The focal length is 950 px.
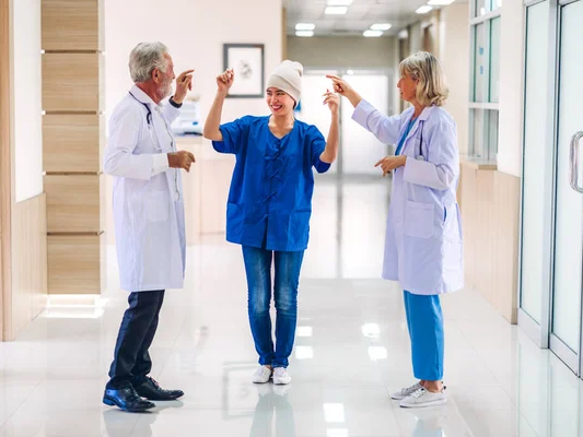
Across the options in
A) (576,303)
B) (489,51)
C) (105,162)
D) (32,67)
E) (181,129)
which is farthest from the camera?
(181,129)

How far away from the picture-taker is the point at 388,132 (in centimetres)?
442

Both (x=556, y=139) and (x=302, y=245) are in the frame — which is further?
(x=556, y=139)

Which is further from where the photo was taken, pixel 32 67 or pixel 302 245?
pixel 32 67

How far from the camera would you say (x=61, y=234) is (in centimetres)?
646

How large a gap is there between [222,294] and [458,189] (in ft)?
7.53

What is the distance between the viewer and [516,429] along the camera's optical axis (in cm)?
394

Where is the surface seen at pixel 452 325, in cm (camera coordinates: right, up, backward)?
(101, -67, -593)

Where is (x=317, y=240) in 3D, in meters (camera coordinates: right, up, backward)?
(0.27, -0.23, -9.88)

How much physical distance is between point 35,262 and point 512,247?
3056 millimetres

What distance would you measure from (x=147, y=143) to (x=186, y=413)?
119 centimetres

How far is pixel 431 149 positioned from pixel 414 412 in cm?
117

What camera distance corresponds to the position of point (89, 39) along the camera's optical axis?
636 cm

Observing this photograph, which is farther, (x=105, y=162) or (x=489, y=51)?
(x=489, y=51)

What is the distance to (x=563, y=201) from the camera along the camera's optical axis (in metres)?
5.14

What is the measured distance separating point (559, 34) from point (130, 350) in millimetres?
2938

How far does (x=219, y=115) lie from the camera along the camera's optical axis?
4.31 m

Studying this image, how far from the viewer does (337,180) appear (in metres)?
17.6

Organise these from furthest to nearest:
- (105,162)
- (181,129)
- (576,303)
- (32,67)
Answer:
1. (181,129)
2. (32,67)
3. (576,303)
4. (105,162)

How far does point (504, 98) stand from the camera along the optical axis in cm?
635

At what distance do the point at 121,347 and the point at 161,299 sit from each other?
0.27m

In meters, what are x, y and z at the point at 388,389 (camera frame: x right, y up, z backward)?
(0.47, -0.82, -4.53)

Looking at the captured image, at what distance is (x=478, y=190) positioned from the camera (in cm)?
698
